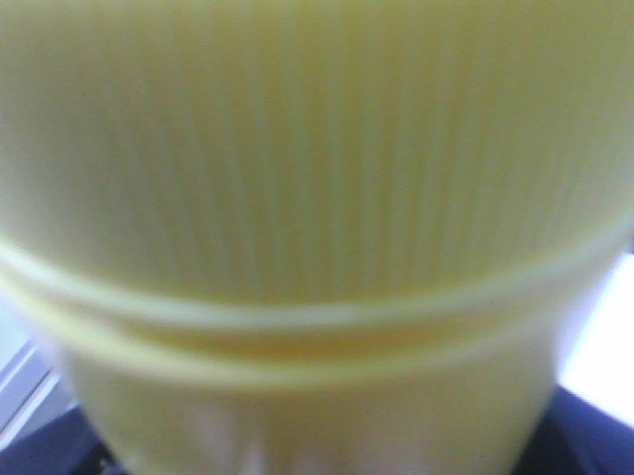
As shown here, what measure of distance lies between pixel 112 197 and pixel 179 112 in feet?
0.047

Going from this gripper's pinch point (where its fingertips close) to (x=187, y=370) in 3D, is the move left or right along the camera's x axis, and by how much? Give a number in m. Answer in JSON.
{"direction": "left", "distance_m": 0.023}

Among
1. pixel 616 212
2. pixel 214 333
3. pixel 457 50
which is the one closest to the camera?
pixel 457 50

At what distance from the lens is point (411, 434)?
0.068m

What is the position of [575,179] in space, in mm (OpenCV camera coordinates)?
(44, -8, 83)

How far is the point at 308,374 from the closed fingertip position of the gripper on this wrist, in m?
0.057

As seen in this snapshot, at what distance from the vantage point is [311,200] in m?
0.067

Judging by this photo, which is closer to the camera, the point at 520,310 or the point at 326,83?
the point at 326,83

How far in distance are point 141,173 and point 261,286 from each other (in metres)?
0.026

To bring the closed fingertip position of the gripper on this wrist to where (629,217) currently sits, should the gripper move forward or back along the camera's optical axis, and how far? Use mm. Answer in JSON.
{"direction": "forward", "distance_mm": 21}

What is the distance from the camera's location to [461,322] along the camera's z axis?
0.084m

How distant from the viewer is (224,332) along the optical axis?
8.3cm

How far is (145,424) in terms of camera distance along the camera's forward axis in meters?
0.073

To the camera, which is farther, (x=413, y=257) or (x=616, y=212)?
(x=616, y=212)

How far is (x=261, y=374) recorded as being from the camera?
72 millimetres

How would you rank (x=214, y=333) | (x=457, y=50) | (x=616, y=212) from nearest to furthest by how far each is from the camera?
(x=457, y=50), (x=214, y=333), (x=616, y=212)

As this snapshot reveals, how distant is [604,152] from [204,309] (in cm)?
6.9

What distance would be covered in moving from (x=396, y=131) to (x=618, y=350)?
9.91 inches

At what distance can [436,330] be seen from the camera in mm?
82

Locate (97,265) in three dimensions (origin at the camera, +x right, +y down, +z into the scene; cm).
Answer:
(-3.1, 0.6, 7.0)

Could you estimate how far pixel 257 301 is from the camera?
81 millimetres

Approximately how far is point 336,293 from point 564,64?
39 millimetres

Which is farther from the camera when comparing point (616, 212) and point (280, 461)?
point (616, 212)

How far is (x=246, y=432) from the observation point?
0.068m

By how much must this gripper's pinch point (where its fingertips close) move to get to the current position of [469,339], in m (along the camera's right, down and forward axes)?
(0.024, -0.012, -0.031)

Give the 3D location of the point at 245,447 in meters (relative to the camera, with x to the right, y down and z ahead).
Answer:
(-0.009, 0.030, 0.067)
